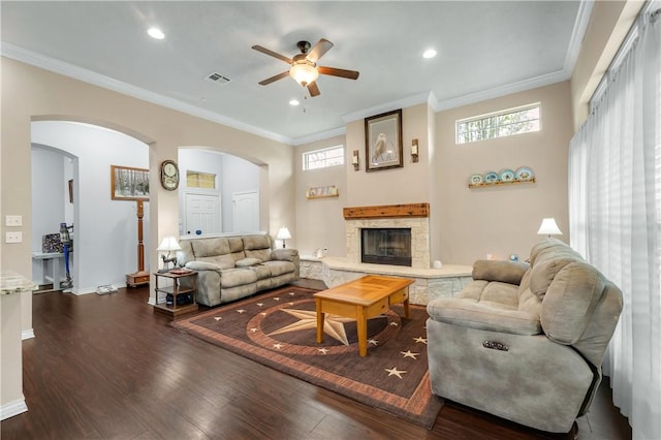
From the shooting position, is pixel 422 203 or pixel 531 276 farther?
pixel 422 203

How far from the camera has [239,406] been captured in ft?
6.36

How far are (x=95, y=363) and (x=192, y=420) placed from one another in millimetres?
1463

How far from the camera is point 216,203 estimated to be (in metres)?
8.51

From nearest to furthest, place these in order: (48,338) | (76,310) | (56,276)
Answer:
(48,338), (76,310), (56,276)

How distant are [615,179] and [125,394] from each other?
13.2ft

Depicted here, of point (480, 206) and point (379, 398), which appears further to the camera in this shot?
point (480, 206)

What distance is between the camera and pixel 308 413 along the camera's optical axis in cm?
186

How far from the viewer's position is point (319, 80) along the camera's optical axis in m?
4.09

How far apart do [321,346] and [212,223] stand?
6.68 metres

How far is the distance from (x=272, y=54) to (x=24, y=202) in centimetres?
334

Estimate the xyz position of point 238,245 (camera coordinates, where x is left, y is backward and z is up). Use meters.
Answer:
(1.84, -5.54, -0.50)

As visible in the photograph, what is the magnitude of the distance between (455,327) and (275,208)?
5.19 metres

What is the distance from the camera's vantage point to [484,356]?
5.69 ft

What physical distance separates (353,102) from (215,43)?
245 centimetres

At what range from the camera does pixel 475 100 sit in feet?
15.3

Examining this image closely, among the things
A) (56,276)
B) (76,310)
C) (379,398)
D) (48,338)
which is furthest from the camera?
(56,276)

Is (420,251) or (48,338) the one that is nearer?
(48,338)

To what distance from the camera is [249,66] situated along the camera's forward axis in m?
3.68

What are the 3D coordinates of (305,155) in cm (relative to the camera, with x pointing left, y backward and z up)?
(63, -691, 161)

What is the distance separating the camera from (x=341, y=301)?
8.79ft

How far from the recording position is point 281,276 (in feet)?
17.5

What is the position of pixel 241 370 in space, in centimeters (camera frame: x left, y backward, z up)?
(78, -242, -131)
